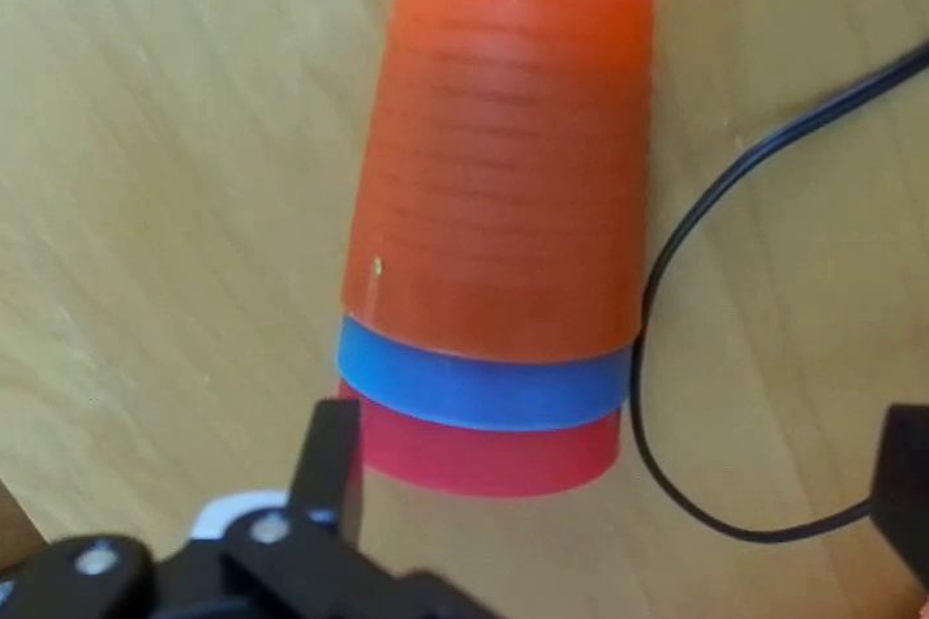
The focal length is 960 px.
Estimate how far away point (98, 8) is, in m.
0.265
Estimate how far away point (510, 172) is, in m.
0.201
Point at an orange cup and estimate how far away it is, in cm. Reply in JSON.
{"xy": [498, 226], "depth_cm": 20.3}
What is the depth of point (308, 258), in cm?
28.9
